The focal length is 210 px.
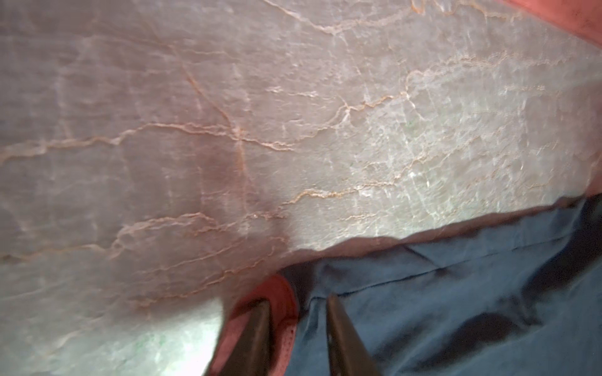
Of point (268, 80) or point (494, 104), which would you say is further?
point (494, 104)

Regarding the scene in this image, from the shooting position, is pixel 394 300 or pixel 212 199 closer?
pixel 212 199

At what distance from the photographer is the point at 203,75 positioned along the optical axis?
0.337 feet

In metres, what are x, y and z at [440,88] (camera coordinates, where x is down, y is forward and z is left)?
(-0.071, 0.164, -0.110)

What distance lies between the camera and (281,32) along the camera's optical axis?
0.117 meters

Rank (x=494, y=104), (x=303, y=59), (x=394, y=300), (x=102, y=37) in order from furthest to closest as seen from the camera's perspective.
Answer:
(x=494, y=104) → (x=394, y=300) → (x=303, y=59) → (x=102, y=37)

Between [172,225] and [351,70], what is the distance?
0.131 meters

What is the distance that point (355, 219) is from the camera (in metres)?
0.134

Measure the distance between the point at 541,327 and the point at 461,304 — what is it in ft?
0.386

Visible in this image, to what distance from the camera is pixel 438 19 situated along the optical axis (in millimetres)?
164

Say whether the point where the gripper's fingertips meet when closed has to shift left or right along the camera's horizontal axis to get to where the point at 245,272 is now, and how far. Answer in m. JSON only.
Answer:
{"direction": "left", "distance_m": 0.028}

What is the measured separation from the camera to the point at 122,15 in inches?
3.59

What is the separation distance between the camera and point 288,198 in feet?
0.388

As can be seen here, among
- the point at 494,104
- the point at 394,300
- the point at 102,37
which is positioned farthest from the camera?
the point at 494,104

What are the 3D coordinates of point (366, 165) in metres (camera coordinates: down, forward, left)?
(-0.012, 0.138, -0.044)

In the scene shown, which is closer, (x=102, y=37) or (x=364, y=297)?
(x=102, y=37)

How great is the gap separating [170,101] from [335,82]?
0.091 meters

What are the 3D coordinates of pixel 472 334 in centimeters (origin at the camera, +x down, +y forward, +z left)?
(11.3, 17.2, -14.1)

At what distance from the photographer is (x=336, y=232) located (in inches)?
5.09

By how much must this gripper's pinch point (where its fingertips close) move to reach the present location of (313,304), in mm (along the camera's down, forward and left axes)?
(11, 23, -8)

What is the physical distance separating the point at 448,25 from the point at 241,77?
0.570ft

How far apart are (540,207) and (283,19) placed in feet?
0.981

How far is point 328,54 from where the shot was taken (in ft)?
0.420

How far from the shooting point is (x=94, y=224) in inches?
3.44

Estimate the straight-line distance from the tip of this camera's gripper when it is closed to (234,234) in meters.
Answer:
0.045

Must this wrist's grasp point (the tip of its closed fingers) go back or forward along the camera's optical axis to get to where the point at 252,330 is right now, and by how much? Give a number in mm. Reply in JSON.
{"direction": "back", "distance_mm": 23}

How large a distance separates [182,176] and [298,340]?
0.101 meters
